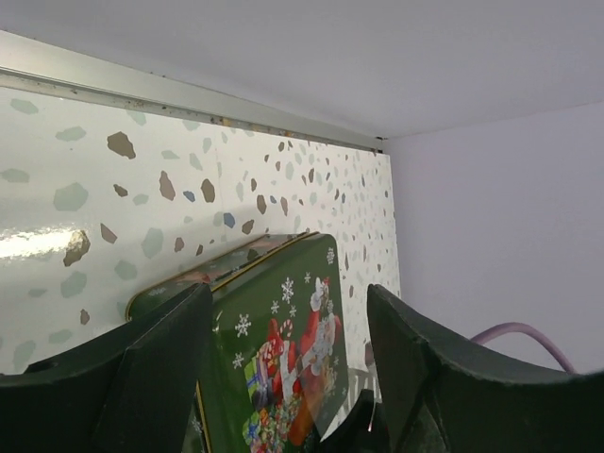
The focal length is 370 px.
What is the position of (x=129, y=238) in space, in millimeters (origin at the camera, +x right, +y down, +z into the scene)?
(-112, 5, 229)

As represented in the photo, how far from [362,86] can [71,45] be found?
22.6cm

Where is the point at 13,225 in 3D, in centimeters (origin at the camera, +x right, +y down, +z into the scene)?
(-14.2, -0.2, 17.6)

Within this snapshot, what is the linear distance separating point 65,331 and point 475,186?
691 mm

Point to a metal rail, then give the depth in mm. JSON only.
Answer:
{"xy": [142, 90], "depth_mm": 243}

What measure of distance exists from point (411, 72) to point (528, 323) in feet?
1.940

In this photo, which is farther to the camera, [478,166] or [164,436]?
[478,166]

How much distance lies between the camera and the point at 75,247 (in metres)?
0.201

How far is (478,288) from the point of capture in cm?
72.1

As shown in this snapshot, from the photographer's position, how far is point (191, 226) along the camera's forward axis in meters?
0.274

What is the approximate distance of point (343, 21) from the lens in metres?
0.201

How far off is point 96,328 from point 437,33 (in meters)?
0.273

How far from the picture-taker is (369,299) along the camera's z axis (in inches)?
5.57

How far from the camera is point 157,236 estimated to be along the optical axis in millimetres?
247

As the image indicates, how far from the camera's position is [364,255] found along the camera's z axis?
58.8 centimetres

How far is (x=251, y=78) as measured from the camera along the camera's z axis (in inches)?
11.15

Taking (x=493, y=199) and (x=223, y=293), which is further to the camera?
(x=493, y=199)
